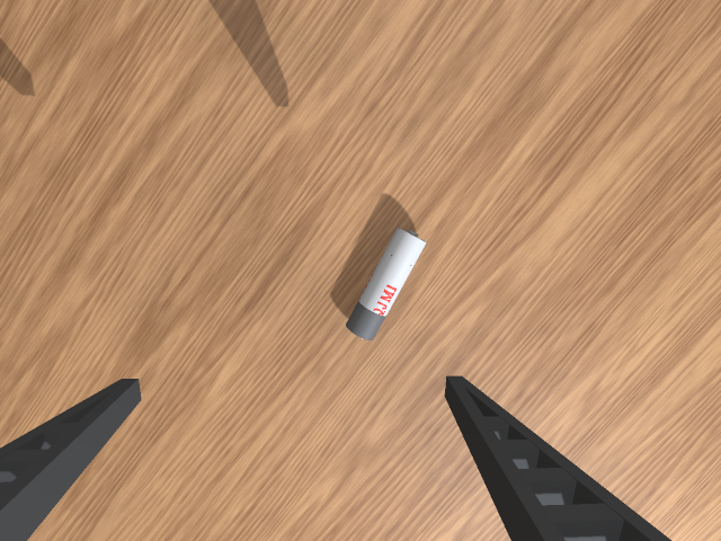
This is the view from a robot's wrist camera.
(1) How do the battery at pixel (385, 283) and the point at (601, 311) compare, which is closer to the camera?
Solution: The battery at pixel (385, 283).
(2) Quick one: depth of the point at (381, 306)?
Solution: 16.1 centimeters.
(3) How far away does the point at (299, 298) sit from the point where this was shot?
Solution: 17.3 centimeters.
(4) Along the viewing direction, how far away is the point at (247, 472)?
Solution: 18.9 centimeters.
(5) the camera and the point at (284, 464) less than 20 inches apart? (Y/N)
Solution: Y.
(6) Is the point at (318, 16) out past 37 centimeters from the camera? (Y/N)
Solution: N.
